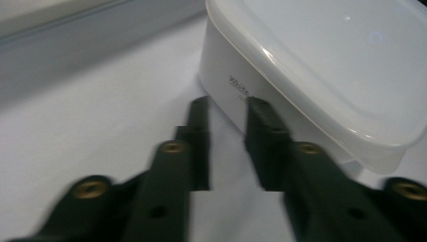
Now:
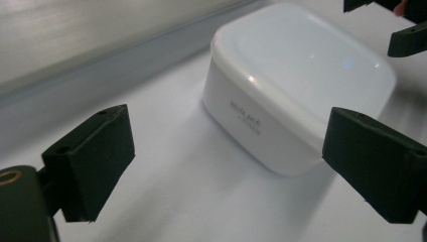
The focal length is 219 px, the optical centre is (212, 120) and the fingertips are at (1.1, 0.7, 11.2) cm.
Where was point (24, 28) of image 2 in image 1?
out of view
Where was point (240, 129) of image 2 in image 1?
[241, 113]
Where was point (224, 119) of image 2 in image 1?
[222, 99]
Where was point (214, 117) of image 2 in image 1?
[211, 96]
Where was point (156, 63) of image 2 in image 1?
[146, 25]
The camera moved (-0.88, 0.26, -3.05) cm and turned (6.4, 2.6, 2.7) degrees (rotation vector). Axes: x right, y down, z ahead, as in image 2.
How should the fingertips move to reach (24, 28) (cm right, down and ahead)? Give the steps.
Same point in image 1: out of view, so can't triangulate
Depth by eye ≈ 16.7 cm
Right of the camera ≈ -14.5 cm
Down from the camera ≈ -7.1 cm
Offset = (right, down, depth) − fingertips = (-14.5, -7.1, 16.7) − (1.1, 0.7, 11.2) = (-15.6, -7.8, 5.5) cm
Between the fingers? no
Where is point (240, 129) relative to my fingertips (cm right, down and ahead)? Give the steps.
Same point in image 1: (241, 113)
Lens distortion: small
Corrected for the turn = (241, 113) rotated by (-6.4, -2.6, -2.7) degrees = (231, 136)
Parallax in x = 231 − 240 = -9 px, too small to triangulate
Depth by eye ≈ 16.0 cm
Right of the camera = (x − centre x) × depth / focal length = (240 − 212) × 16.0 / 219 = 2.0 cm
Down from the camera = (y − centre y) × depth / focal length = (129 − 120) × 16.0 / 219 = 0.7 cm
Offset = (right, down, depth) − fingertips = (2.0, 0.7, 16.0) − (1.1, 0.7, 11.2) = (0.9, 0.0, 4.8) cm
Between the fingers? no
